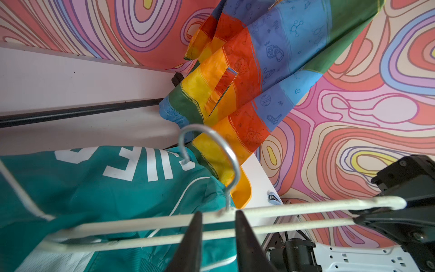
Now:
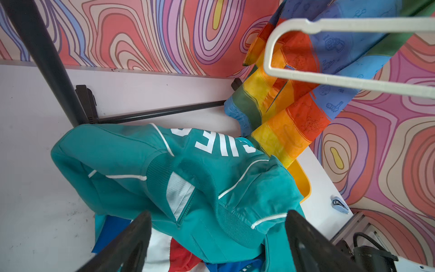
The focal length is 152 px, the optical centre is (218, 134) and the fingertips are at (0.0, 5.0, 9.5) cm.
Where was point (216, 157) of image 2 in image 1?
[140, 186]
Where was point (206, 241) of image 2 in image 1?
out of view
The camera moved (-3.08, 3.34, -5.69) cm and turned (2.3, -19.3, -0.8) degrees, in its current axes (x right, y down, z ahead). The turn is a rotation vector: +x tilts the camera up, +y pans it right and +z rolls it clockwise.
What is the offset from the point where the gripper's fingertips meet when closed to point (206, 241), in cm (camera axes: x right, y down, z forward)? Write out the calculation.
Same point in image 1: out of view, so can't triangulate
Depth ≈ 23.2 cm
Right of the camera ≈ -1.9 cm
Down from the camera ≈ 15.3 cm
From the fingertips = (right, down, depth) − fingertips = (-1.9, 15.3, 23.2) − (0.0, 5.0, 9.5) = (-1.9, 10.3, 13.7) cm
Would the fingertips close on that exact spot? no
